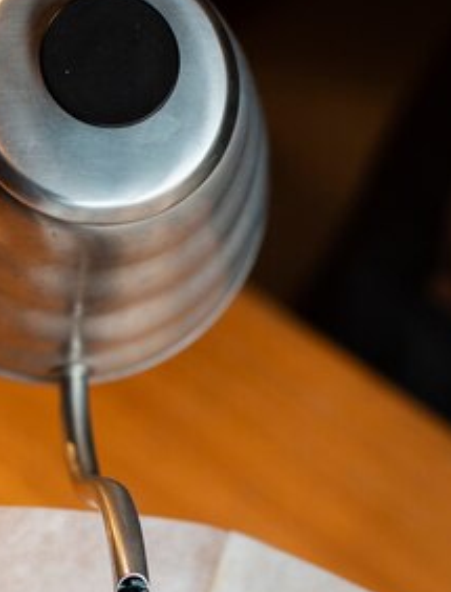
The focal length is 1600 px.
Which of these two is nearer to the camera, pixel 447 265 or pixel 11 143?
pixel 11 143

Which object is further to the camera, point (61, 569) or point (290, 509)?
point (290, 509)

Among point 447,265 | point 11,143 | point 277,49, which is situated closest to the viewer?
point 11,143

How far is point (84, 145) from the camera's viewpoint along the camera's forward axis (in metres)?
0.55

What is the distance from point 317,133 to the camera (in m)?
2.00

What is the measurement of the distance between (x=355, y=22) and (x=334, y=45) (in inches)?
2.4

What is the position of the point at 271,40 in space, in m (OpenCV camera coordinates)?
(0.06, -0.33, 2.10)

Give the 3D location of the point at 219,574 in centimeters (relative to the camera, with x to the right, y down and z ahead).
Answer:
(0, 11, 62)

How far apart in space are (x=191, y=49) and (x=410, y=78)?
158 centimetres

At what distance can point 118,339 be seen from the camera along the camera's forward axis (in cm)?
65

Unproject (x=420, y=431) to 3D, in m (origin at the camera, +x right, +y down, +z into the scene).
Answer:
(0.12, 0.08, 0.98)

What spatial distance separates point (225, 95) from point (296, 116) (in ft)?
4.77

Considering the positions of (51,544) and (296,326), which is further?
(296,326)

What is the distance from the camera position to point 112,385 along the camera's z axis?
95cm

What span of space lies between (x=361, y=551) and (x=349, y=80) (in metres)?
1.25

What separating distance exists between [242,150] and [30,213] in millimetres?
91

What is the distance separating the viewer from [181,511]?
0.90 metres

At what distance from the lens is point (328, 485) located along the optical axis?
3.07ft

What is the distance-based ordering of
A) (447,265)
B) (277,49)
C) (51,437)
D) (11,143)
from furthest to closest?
(277,49)
(447,265)
(51,437)
(11,143)

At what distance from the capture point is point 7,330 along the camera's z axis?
63 centimetres

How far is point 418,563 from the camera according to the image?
2.99 feet

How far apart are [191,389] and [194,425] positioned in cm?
3

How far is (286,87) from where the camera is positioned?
2.05 metres
